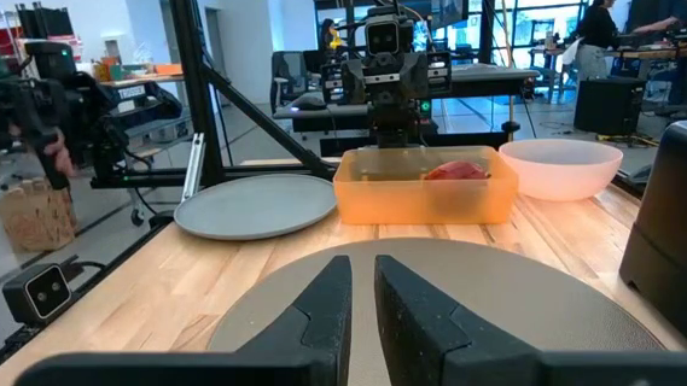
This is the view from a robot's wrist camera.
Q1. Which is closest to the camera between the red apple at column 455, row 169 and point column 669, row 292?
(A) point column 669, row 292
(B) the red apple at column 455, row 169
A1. A

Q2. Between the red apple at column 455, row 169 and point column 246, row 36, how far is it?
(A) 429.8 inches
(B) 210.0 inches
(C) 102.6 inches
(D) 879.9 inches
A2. B

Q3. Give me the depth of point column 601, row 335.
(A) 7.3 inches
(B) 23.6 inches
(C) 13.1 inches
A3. C

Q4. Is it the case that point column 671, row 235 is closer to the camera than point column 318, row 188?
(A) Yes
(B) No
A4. A

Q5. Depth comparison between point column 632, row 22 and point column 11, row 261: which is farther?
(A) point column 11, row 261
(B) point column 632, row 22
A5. B

